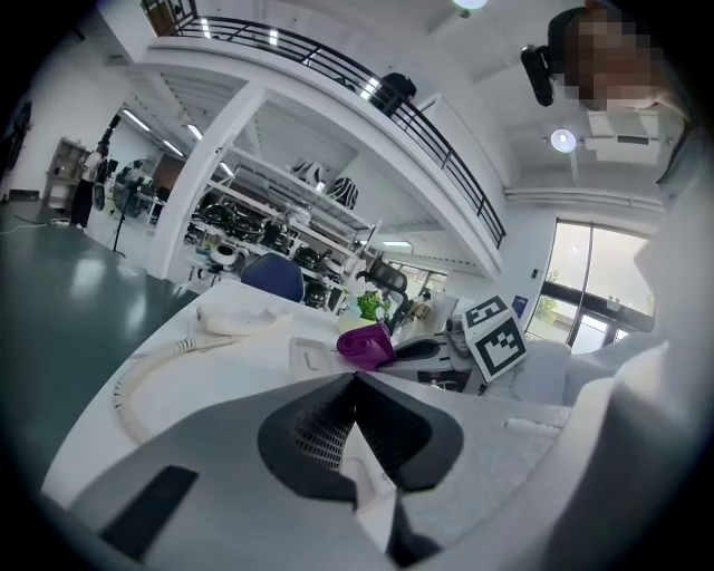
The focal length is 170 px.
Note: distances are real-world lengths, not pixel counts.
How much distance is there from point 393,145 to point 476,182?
6.697ft

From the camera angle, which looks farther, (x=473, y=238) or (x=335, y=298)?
(x=473, y=238)

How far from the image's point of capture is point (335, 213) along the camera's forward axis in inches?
85.58

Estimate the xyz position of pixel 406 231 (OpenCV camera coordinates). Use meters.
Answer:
(1.204, -1.283, 3.683)

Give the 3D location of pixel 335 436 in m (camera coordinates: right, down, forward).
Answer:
(-0.011, 0.090, 0.081)

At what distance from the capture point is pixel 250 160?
1359mm

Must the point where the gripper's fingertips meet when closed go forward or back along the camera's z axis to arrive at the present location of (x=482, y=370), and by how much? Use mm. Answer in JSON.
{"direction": "forward", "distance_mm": 35}

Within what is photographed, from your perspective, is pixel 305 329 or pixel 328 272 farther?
pixel 328 272

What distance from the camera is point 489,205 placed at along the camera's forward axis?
2.76 m

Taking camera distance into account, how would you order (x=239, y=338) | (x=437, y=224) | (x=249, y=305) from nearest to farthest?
(x=239, y=338), (x=249, y=305), (x=437, y=224)

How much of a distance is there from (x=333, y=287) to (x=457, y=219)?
2231mm

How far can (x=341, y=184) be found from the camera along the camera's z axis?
176.2 cm

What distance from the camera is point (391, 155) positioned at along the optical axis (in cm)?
171.0

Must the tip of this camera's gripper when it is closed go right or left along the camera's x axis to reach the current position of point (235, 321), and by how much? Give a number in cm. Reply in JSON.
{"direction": "left", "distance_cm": 21.9}

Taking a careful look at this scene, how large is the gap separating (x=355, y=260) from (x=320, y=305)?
2.305ft

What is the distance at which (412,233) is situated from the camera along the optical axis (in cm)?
361.9

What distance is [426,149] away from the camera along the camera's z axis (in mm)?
2094

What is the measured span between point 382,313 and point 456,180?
3.23 meters

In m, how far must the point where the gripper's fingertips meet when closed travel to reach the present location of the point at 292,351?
0.14

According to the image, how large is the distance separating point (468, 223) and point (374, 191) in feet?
5.98

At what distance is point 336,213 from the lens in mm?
2146

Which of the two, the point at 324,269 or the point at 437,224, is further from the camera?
the point at 437,224

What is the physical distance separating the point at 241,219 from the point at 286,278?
1035 millimetres

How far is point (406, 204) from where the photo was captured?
2.97 metres

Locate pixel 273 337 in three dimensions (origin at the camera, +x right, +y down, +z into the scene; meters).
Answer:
(-0.169, 0.106, 0.327)

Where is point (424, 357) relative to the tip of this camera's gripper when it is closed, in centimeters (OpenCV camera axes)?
(8.7, 4.2, 9.8)

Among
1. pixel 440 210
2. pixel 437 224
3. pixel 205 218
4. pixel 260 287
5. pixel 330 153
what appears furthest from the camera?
pixel 437 224
